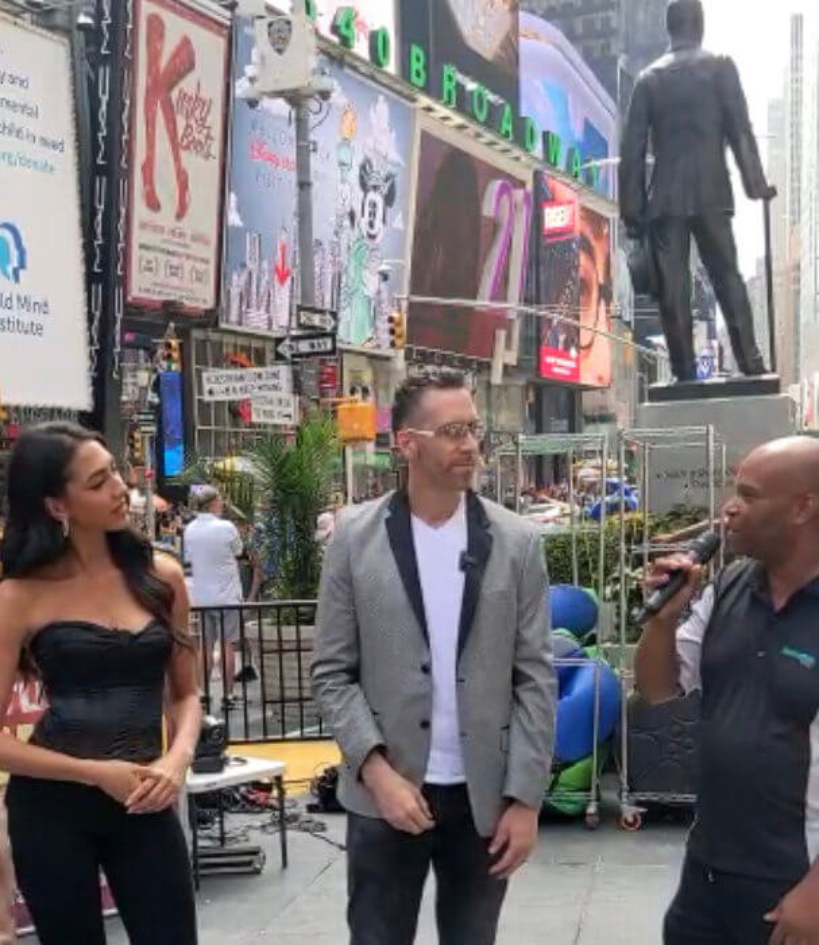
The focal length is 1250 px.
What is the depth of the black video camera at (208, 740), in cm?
569.9
